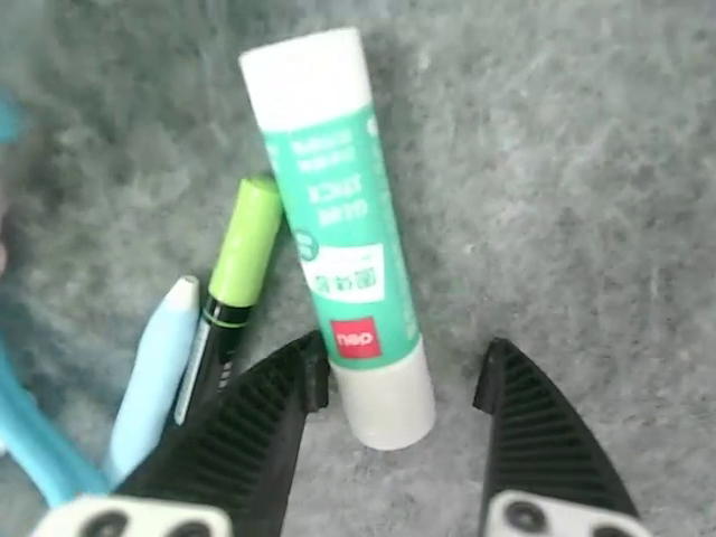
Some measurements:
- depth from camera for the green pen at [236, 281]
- 10 cm.
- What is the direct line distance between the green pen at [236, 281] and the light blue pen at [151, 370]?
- 3 cm.
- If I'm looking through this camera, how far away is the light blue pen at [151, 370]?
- 11 cm.
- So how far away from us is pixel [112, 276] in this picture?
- 11 cm.
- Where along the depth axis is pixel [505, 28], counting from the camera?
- 9 cm.
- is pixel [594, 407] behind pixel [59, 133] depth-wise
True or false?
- True.
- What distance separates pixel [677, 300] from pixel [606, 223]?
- 3 cm.
